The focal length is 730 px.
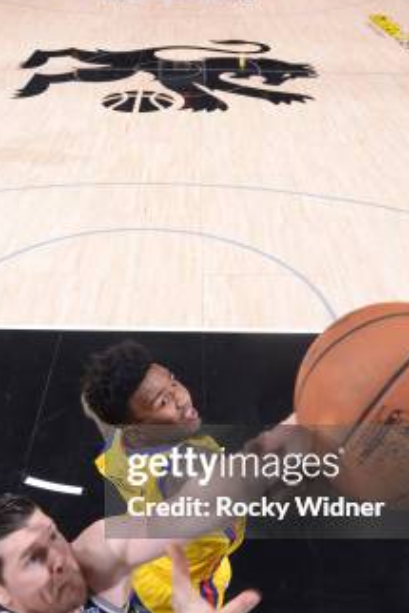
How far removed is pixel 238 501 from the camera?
2.05m

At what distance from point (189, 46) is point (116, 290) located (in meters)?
7.57

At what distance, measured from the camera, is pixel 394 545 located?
3.17 meters

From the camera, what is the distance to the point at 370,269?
537cm

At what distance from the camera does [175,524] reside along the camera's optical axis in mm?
1940

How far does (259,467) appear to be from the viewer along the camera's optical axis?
7.19 ft

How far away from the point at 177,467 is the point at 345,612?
4.18ft

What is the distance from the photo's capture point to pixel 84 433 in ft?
12.1

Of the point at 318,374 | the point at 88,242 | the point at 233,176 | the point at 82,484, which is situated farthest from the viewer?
the point at 233,176

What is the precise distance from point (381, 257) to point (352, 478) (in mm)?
3416

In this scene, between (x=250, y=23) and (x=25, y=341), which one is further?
(x=250, y=23)

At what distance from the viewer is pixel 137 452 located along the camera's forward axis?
206 centimetres

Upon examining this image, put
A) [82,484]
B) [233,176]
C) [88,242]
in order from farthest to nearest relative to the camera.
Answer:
[233,176], [88,242], [82,484]

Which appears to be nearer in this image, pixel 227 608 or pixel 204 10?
pixel 227 608

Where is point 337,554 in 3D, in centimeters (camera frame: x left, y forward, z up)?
(-56, 312, -105)

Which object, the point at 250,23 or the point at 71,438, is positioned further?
the point at 250,23

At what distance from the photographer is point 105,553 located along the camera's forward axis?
1.96 meters

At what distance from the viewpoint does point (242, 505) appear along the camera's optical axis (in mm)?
2100

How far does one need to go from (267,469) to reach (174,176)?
16.4 feet

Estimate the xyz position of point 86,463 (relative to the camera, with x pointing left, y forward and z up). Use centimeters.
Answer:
(57, 351, -75)

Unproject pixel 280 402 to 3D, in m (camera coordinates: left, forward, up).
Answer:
(-0.41, 3.94, -0.52)

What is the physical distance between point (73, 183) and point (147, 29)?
22.6ft

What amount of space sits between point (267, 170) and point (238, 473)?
5386 millimetres
